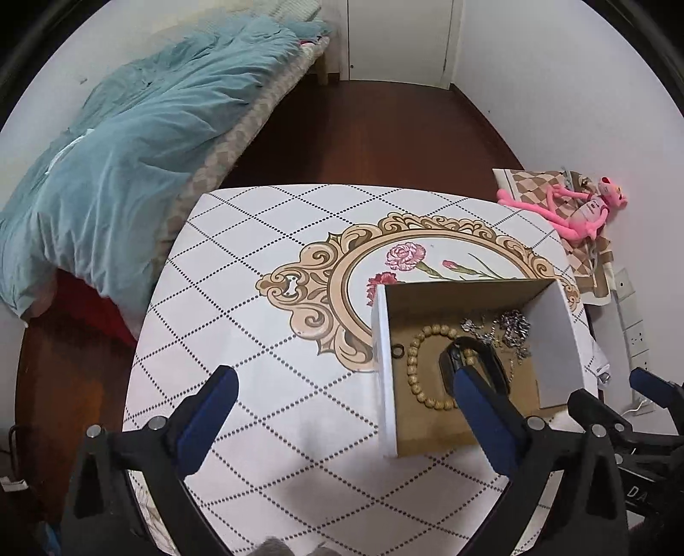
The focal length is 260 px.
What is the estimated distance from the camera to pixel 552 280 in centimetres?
19.0

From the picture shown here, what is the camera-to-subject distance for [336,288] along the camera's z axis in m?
0.270

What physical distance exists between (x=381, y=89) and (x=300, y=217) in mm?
1980

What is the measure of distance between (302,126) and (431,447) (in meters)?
1.558

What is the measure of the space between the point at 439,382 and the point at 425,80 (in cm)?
242.1

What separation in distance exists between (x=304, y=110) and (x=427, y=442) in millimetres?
1779

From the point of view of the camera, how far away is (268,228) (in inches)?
12.22

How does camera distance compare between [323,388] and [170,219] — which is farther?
[170,219]

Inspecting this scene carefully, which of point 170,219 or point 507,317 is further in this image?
point 170,219

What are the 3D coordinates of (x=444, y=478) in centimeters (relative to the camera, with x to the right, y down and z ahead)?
(9.0, 16.8, 17.8)

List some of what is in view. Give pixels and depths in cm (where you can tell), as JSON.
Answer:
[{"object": "cardboard box", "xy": [387, 364], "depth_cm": 16.0}, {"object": "pink plush toy", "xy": [577, 205]}, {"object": "teal duvet", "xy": [128, 150]}, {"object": "black wristband", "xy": [492, 359], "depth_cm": 20.6}, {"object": "patterned table", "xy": [278, 385], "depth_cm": 22.4}, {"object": "wooden bead bracelet", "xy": [413, 364]}]

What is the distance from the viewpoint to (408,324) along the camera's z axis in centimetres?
24.5

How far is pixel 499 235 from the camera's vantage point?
302 millimetres

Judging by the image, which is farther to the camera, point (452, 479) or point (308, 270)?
point (308, 270)

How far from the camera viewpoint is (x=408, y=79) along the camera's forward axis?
1.645 metres

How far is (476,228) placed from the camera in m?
0.307

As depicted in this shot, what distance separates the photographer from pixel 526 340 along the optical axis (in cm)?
23.0

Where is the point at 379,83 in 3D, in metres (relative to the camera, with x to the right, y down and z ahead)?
(0.296, -1.739, 1.678)
